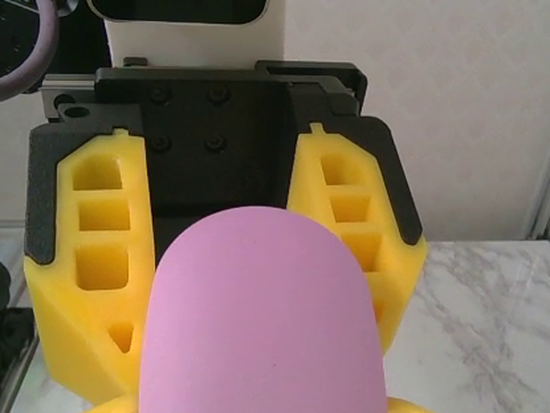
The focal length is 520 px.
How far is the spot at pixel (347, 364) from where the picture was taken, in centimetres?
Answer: ~8.6 centimetres
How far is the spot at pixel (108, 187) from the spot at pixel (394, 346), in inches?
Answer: ~20.6 inches
